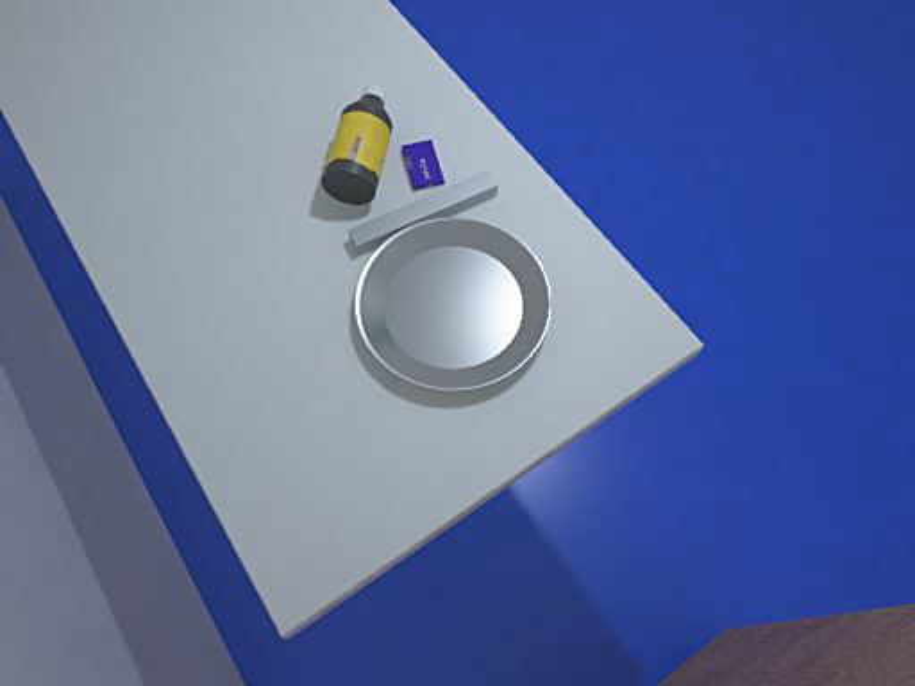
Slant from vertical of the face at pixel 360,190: 0 degrees
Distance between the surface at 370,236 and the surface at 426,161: 129 millimeters
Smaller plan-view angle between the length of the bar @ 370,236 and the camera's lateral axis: 28 degrees
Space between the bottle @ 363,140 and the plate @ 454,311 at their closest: 54 millimeters
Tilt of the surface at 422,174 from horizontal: 1 degree
